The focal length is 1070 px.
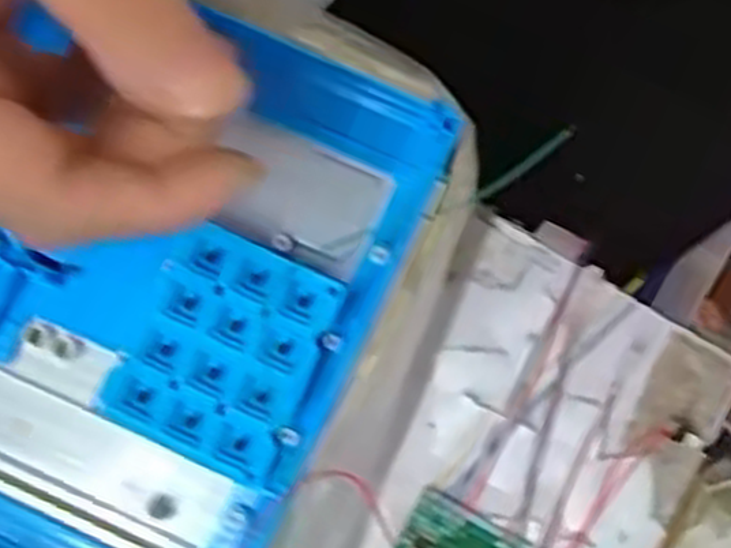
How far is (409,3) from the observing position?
0.42 meters

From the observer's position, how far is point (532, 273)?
337mm

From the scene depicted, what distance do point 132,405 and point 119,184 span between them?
4.02 inches

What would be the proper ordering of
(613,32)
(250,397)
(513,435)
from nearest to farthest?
1. (250,397)
2. (513,435)
3. (613,32)

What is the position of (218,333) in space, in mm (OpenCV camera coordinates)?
(-40, 16, 299)

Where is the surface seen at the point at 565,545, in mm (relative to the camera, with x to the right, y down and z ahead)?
(61, 82, 327)

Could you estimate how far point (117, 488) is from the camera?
30.6 cm

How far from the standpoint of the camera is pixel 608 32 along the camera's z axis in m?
0.43

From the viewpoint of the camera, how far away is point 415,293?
30.3 cm

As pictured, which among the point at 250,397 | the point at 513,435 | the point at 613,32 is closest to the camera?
the point at 250,397

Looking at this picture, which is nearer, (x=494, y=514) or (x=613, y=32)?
(x=494, y=514)

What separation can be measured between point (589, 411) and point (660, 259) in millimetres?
132

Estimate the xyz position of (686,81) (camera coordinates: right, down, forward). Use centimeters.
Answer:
(13.4, -8.0, 43.1)

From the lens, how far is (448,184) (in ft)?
0.99

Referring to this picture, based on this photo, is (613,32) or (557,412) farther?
(613,32)

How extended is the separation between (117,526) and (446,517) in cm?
9.6

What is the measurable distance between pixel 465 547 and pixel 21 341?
14.3 centimetres

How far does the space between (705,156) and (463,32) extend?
0.372 feet

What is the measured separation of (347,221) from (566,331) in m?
0.08

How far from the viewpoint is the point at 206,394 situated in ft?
0.97

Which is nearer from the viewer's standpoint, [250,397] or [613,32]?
[250,397]

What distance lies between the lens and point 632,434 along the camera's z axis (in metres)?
0.33

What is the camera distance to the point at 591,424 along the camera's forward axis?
32.8cm
